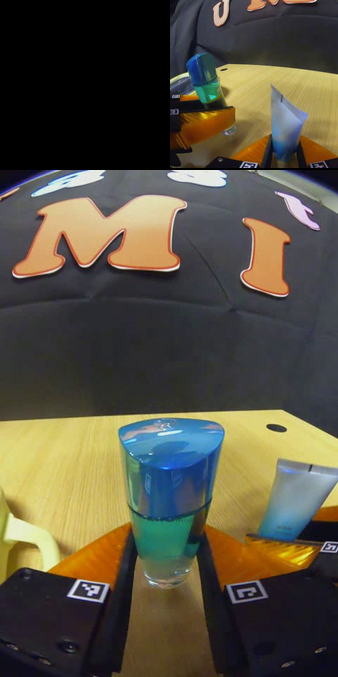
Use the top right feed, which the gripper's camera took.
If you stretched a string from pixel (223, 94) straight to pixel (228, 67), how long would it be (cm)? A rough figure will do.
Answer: Estimated: 40 centimeters.
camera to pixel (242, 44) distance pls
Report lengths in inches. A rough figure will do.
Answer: Close to 25 inches.
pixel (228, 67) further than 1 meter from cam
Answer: no
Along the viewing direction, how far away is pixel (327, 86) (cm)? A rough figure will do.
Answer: 30 centimeters.
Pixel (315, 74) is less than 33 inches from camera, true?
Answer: yes
